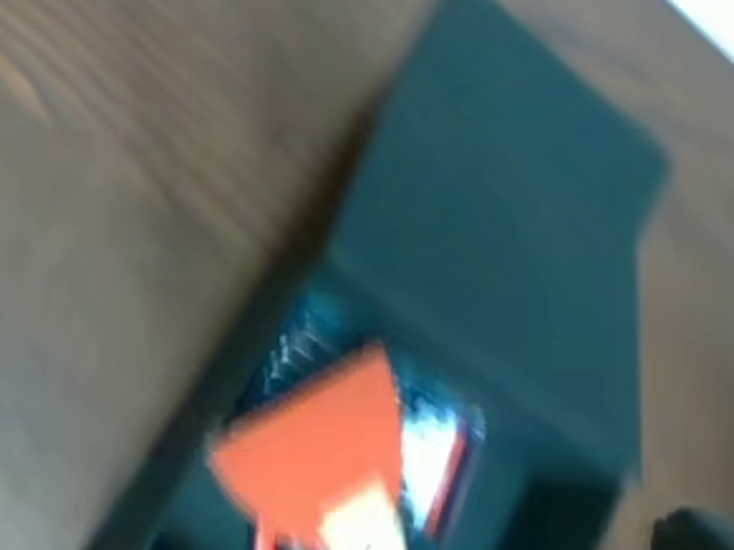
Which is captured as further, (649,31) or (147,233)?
(649,31)

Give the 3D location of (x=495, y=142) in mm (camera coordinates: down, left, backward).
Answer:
(-81, -77, -512)

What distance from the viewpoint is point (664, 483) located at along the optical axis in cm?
53.5

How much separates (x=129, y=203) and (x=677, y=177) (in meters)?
0.375

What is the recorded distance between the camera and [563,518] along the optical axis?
1.426 feet

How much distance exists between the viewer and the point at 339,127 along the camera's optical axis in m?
0.468

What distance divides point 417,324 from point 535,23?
0.872 feet

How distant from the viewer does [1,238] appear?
1.232 feet

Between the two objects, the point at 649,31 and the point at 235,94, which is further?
the point at 649,31

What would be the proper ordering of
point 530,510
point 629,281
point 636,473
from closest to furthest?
point 636,473
point 530,510
point 629,281

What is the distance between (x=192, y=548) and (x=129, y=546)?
0.256ft

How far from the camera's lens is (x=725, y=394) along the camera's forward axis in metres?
0.570

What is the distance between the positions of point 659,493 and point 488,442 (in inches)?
5.62

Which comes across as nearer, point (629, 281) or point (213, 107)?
point (213, 107)

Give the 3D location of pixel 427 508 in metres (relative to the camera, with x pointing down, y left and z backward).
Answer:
(0.123, -0.031, -0.439)

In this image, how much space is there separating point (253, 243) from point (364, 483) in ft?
0.449

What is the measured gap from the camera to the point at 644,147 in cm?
57.0

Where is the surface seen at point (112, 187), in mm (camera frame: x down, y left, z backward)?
(-44, 129, -403)

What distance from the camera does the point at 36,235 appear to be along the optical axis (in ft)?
1.256

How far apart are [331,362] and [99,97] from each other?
18.0 cm

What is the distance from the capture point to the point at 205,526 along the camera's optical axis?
1.314 feet

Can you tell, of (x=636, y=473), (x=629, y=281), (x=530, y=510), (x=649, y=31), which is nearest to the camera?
(x=636, y=473)

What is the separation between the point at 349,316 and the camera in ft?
1.308
